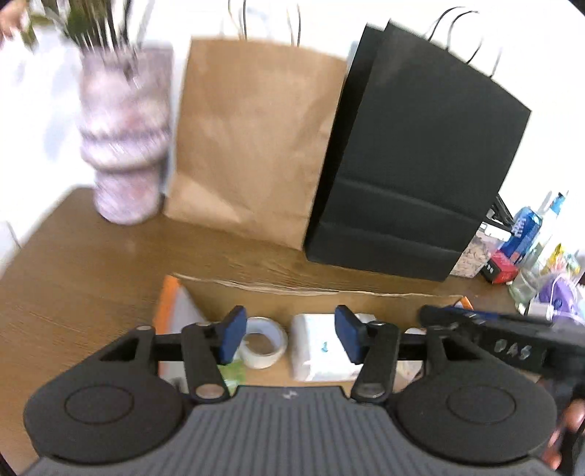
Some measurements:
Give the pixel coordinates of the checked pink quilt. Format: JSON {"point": null}
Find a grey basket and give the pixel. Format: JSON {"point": null}
What's the distance to the black paper bag at (420, 164) from the camera position (millimeters)? Format: JSON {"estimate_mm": 301}
Locate the brown paper bag with one point. Format: JSON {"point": [252, 146]}
